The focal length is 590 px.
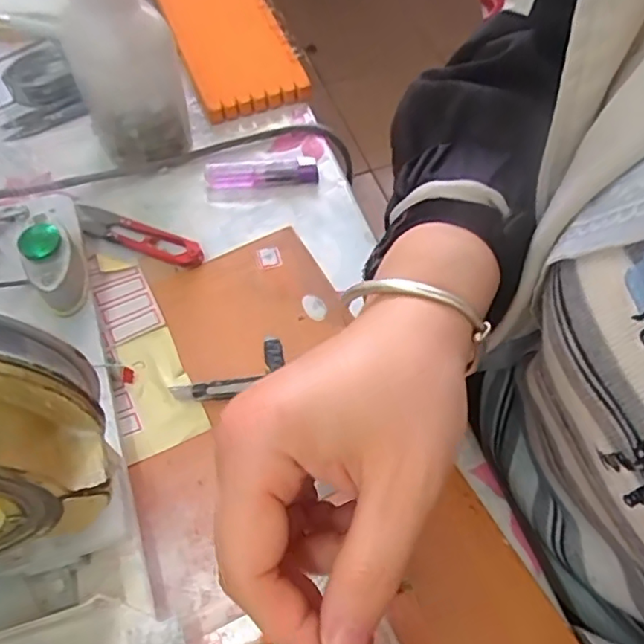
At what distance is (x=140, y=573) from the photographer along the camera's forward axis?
0.268 meters

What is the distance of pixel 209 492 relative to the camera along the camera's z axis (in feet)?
1.013

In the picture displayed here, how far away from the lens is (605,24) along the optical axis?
19.3cm

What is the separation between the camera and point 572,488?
28.1 cm

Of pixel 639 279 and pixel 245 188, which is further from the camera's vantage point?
pixel 245 188

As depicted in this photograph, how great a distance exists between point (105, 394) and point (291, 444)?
0.186m

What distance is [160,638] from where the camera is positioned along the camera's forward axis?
0.823 ft

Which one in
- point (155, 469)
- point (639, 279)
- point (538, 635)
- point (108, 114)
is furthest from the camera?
point (108, 114)

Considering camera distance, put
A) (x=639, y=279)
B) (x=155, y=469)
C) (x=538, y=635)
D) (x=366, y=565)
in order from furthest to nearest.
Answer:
(x=155, y=469), (x=538, y=635), (x=639, y=279), (x=366, y=565)

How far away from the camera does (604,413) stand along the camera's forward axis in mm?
207

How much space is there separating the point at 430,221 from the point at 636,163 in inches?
2.89

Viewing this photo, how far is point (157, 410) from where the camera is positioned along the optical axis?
1.090 ft

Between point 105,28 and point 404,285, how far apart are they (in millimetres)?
261

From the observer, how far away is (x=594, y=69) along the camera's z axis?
20.3cm

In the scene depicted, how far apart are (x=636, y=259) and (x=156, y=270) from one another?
0.928 feet

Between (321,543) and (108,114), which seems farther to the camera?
(108,114)

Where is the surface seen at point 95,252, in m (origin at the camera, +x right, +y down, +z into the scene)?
(-0.149, -0.042, 0.392)

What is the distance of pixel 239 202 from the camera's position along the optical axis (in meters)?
0.418

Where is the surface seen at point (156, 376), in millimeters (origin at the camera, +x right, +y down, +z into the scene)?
(-97, 35, 342)

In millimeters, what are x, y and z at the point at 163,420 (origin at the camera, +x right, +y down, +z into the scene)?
(-91, 59, 330)

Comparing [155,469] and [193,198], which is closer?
[155,469]

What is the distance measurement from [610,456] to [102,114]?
0.351 meters

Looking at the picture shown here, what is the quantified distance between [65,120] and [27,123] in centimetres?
2.8
